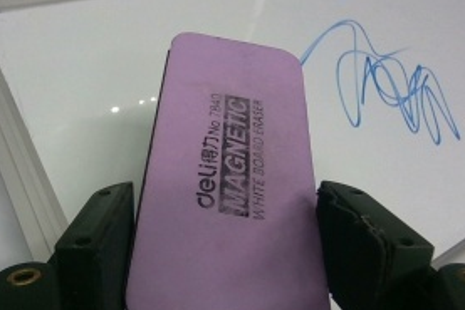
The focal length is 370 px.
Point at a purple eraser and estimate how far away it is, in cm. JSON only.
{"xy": [229, 295], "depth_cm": 8.3}
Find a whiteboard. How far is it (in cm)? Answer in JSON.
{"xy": [422, 59], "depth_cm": 26.0}
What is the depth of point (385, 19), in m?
0.280
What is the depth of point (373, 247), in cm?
7.5
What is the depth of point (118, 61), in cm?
20.7
